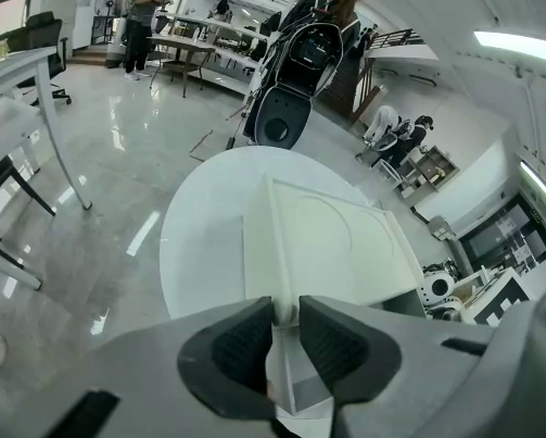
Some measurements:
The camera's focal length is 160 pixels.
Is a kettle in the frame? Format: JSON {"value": false}
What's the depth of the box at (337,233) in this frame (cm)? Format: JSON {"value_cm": 15.0}
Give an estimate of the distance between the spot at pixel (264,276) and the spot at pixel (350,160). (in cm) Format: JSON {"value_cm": 311.7}
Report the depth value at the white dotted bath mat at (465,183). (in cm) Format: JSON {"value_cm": null}
